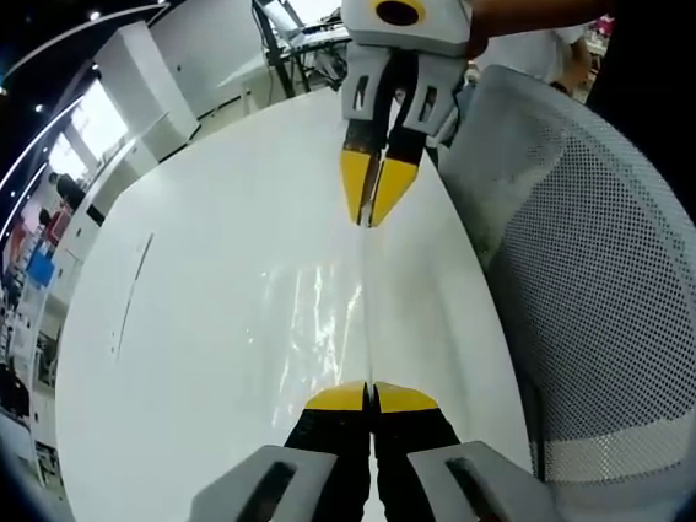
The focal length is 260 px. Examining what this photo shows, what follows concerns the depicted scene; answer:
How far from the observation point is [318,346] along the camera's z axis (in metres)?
0.243

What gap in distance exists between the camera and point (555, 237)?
17.4 centimetres

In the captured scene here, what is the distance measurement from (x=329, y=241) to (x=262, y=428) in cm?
22.3

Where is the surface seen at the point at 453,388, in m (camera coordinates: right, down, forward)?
(0.087, 0.108, 0.188)

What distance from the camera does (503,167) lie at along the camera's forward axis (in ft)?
0.742

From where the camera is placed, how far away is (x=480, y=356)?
194 millimetres

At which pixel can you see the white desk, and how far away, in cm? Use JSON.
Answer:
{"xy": [212, 323], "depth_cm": 29.2}

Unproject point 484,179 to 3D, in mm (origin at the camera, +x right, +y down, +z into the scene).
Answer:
(153, -93, 257)

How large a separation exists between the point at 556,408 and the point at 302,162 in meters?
0.490

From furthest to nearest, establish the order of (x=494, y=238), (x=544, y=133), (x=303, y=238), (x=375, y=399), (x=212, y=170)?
(x=212, y=170), (x=303, y=238), (x=494, y=238), (x=544, y=133), (x=375, y=399)

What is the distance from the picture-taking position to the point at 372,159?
0.165 metres

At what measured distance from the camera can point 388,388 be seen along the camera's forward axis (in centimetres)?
10.0

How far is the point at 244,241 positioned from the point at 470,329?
0.311 m

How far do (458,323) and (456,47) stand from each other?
0.718ft

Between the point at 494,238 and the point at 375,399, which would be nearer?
the point at 375,399

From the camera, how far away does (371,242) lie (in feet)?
0.965

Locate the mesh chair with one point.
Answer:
(593, 285)

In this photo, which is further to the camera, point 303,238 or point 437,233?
point 303,238

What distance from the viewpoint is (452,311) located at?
225mm
